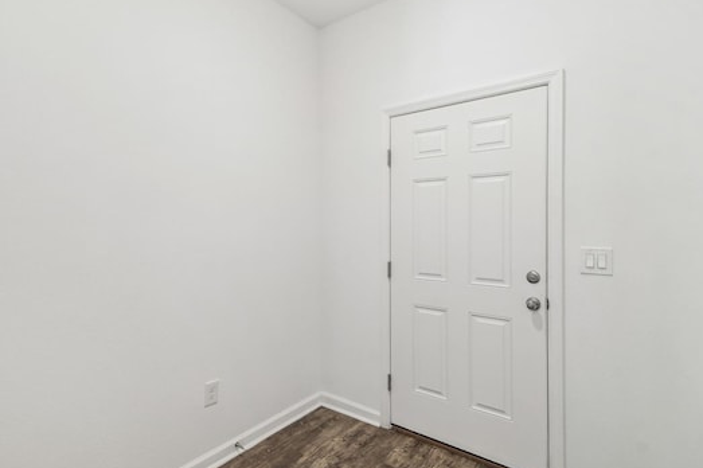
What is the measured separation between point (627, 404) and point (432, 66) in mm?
2038

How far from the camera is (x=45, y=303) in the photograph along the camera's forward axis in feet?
4.57

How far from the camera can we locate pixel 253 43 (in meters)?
2.21

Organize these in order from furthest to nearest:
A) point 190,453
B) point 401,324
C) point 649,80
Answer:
point 401,324 → point 190,453 → point 649,80

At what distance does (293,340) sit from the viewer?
8.25 ft

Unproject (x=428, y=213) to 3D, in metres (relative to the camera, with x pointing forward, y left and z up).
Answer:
(2.23, -0.48, 0.13)

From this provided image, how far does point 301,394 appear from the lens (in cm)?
257

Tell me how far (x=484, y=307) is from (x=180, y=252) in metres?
1.70

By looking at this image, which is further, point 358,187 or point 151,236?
point 358,187

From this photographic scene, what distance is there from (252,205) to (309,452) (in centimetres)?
153

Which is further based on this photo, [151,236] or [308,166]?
[308,166]

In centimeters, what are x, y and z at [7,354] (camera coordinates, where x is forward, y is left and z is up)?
(131, 130, -45)

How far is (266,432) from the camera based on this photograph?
228cm

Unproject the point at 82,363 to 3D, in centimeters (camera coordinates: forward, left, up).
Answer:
(150, 116, -55)

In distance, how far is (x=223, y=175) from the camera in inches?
80.9

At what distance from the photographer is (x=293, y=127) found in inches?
98.5

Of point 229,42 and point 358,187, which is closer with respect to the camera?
point 229,42

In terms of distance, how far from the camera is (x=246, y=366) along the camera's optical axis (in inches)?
86.1

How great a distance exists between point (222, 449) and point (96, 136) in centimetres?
177

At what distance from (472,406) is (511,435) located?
0.74 ft

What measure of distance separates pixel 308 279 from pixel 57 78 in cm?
180

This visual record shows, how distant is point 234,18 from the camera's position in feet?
6.86

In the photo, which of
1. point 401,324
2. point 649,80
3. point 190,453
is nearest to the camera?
point 649,80
